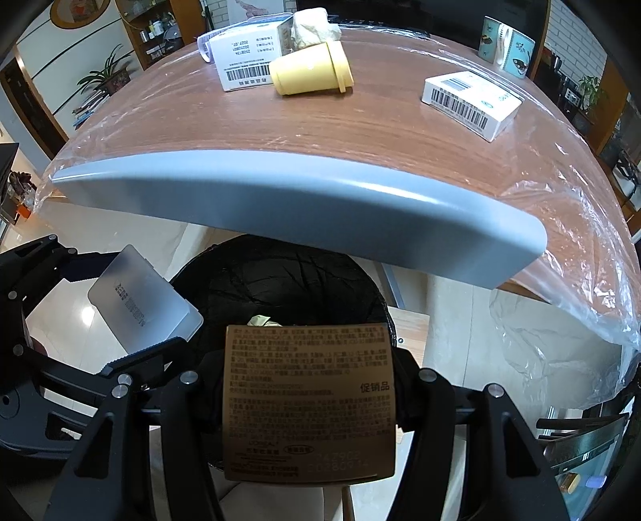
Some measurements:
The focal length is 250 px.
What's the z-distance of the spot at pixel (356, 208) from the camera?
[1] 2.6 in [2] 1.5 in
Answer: [1]
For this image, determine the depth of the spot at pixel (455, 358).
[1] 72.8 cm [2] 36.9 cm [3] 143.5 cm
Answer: [1]
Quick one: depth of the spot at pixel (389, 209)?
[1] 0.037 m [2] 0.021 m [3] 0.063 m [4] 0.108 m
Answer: [3]
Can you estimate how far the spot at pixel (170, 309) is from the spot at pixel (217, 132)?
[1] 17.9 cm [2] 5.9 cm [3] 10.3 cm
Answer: [3]
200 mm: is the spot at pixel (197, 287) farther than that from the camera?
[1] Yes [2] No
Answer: [1]
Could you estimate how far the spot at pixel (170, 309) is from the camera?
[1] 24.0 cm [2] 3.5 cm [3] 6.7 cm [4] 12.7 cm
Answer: [4]
